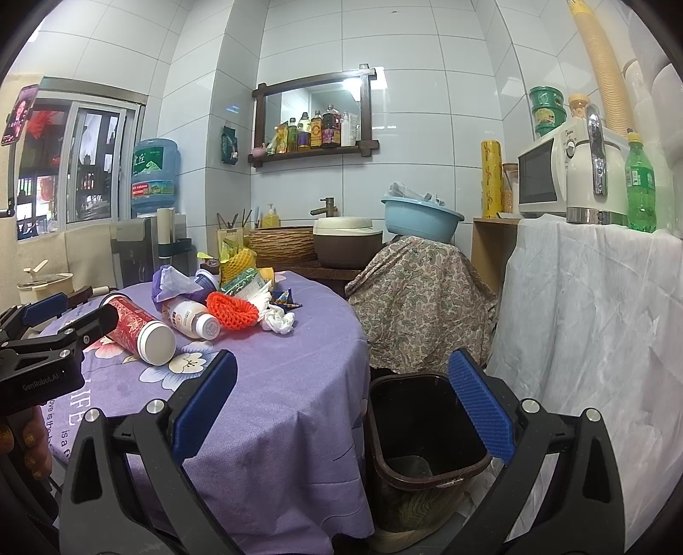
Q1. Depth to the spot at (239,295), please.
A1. 48.3 cm.

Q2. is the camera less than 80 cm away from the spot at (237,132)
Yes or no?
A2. No.

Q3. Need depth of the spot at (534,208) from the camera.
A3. 66.4 cm.

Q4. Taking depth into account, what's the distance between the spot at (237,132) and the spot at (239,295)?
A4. 126.5 cm.

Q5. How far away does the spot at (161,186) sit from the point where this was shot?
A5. 102.7 cm.

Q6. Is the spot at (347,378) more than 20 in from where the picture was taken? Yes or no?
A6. No.

